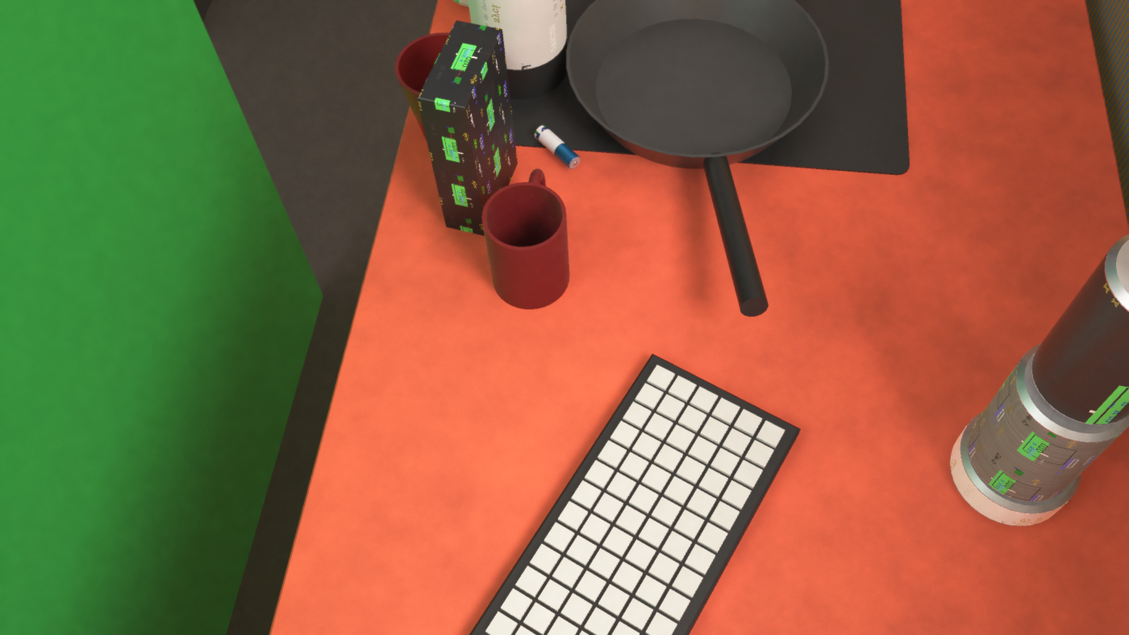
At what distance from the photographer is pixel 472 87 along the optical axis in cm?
77.9

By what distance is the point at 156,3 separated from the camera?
118.1cm

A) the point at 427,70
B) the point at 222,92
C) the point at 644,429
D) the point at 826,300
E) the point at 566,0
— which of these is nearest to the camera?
the point at 644,429

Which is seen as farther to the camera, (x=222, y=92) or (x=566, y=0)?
(x=222, y=92)

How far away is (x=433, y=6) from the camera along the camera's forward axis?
2222 mm

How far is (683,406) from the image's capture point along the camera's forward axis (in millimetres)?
802

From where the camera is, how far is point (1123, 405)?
0.61 metres

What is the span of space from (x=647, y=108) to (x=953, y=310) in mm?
332

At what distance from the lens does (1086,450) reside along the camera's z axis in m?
0.65

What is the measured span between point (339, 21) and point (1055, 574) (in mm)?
1874

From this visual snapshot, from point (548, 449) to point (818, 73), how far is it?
430 mm

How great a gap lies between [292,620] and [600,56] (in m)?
0.59

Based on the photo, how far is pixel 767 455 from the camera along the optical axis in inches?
30.57

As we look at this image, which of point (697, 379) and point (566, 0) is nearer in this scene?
point (697, 379)

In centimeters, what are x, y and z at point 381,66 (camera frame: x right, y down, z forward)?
(-37.9, -51.9, 213.5)

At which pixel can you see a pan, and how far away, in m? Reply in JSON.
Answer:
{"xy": [701, 93], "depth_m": 0.981}

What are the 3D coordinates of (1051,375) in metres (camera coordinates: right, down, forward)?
(0.297, 0.035, 0.631)

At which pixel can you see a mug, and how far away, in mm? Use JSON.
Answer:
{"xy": [527, 226], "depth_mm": 876}

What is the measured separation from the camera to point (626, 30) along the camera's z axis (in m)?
1.02
